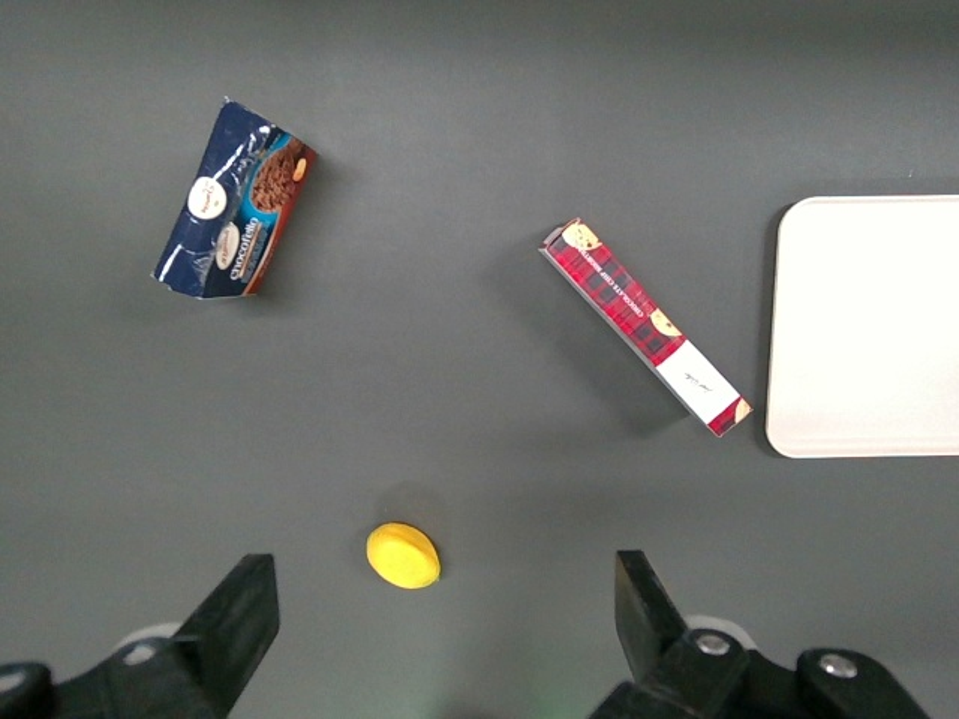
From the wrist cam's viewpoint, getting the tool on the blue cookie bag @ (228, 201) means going up.
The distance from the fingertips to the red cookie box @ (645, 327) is 402 mm.
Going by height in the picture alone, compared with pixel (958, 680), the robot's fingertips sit higher.
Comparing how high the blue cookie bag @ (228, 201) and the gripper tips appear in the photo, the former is higher.
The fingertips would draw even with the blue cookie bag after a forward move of 331 mm.
